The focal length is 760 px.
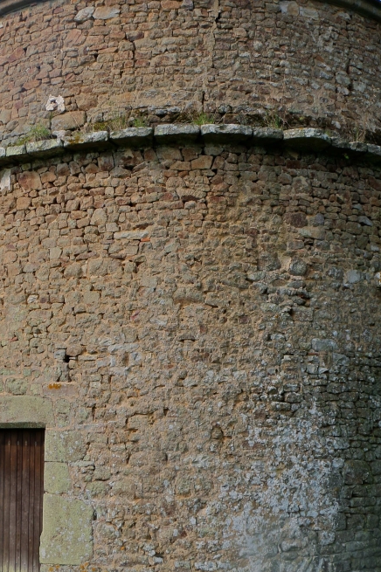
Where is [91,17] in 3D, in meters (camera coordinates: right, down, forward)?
(-0.97, -2.63, 7.42)

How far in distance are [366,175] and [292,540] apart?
3.55 meters

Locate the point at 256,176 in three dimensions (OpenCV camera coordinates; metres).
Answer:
(0.61, -1.02, 7.05)

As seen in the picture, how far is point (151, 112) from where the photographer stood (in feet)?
23.1

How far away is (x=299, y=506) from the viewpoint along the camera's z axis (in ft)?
22.0

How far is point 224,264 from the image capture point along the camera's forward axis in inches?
270

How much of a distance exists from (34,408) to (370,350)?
323cm

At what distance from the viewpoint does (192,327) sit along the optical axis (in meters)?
6.77

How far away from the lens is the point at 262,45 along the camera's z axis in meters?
7.28

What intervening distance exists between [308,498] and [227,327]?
65.5 inches

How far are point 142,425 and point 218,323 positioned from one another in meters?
1.12

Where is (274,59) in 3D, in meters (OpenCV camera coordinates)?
(0.81, -2.19, 7.29)

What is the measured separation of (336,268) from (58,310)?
8.67 feet

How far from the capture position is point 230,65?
7.19 meters

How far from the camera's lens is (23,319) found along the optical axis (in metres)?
7.29

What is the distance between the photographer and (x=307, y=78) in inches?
290

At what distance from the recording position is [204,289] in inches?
268

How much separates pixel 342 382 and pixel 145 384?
72.3 inches
